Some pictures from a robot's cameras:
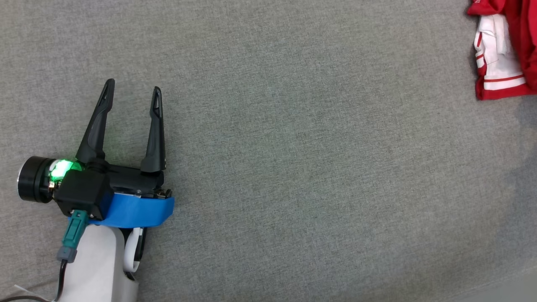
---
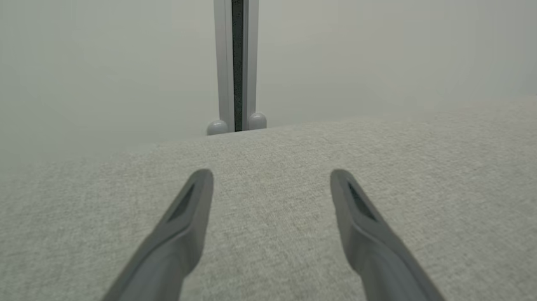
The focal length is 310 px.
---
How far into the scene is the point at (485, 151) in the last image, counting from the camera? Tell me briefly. I'd say 23.9 cm.
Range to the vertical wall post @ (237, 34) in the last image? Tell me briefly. Around 59.5 cm.
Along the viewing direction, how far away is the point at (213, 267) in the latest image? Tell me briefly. It's 13.2 cm away.
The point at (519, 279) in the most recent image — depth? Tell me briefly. Close to 12.3 cm.
